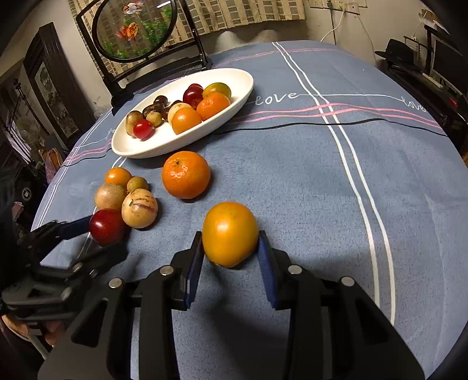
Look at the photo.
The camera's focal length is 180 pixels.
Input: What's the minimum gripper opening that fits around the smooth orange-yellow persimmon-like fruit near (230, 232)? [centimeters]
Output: Around 3.4 centimeters.
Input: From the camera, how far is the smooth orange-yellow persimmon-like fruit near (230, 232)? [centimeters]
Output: Around 9.8 centimeters.
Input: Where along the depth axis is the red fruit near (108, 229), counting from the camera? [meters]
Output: Around 0.136 meters.
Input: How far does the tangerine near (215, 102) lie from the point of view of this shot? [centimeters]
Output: Around 19.8 centimeters.
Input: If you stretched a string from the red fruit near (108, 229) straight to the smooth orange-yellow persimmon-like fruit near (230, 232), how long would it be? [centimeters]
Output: Around 12.1 centimeters.
